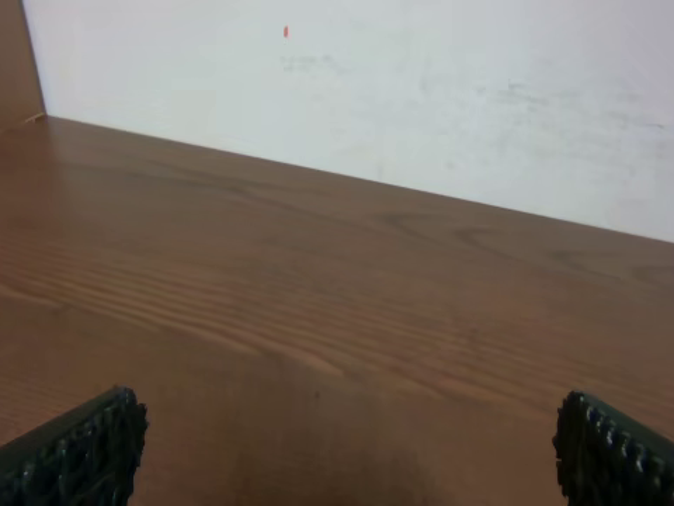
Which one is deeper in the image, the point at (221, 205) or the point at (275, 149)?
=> It would be the point at (275, 149).
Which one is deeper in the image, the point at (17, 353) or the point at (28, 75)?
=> It would be the point at (28, 75).
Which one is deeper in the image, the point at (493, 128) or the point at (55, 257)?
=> It would be the point at (493, 128).
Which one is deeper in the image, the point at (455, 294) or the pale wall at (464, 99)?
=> It would be the pale wall at (464, 99).
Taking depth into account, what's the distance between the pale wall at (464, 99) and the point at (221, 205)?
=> That's roughly 0.312 meters.
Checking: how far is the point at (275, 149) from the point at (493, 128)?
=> Just about 0.284 meters.
